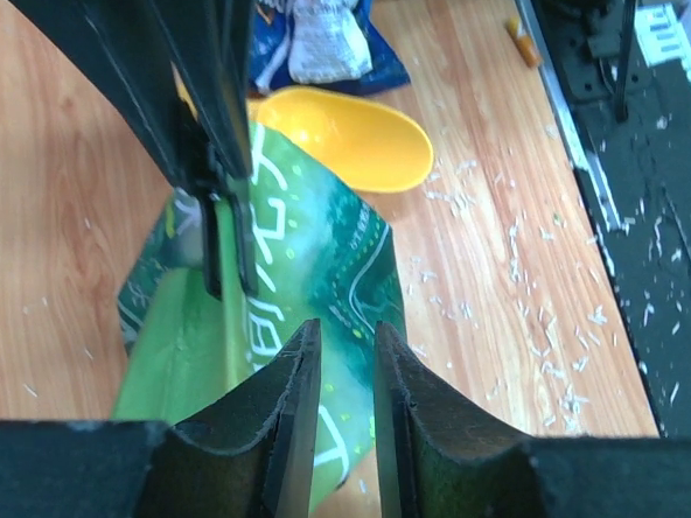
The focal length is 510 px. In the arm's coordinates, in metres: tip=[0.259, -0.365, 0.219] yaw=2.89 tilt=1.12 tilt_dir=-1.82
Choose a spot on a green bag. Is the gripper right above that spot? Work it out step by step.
Green bag: at (326, 264)
Going straight down, the gripper lands at: (348, 353)
Offset right in the image ~ -0.011 m
Offset up in the image ~ 0.045 m
Image right, in the arm's axes = (cos(yaw), sin(yaw)) = (cos(2.89), sin(2.89)) = (-0.969, 0.249)
Image up, in the arm's axes = (-sin(yaw), cos(yaw)) = (-0.249, -0.969)
Move = offset right * image right + offset up * image up = -0.011 * (-0.969, 0.249) + 0.045 * (-0.249, -0.969) = (-0.001, -0.046) m
Goal = tip + move = (0.259, -0.365) + (-0.001, -0.046) = (0.258, -0.411) m
Length of the move = sqrt((-0.001)**2 + (-0.046)**2) = 0.046 m
Lined up (within 0.02 m)? 0.046 >= 0.02, so no
